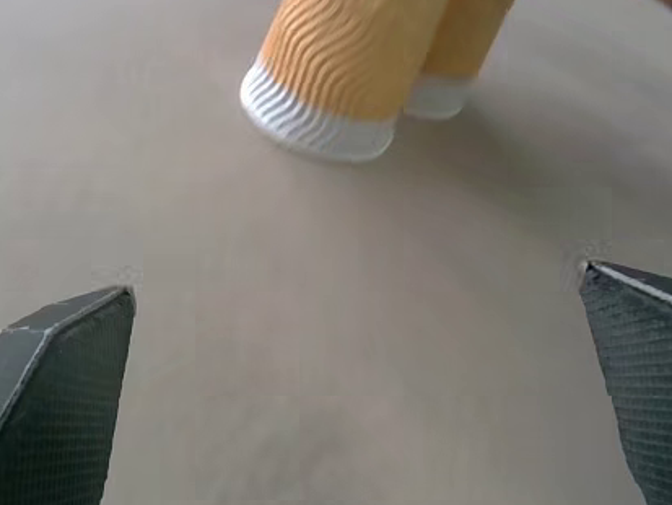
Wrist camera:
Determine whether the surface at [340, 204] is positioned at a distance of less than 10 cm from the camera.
No.
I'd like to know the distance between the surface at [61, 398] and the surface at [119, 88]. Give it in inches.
I'd say 7.1 in.
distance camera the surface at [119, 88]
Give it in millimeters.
Looks like 228 mm.
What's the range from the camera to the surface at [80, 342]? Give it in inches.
Somewhere near 3.0 in.
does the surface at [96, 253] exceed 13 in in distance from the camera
No.
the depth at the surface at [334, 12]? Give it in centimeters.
I'd say 22.9 cm.
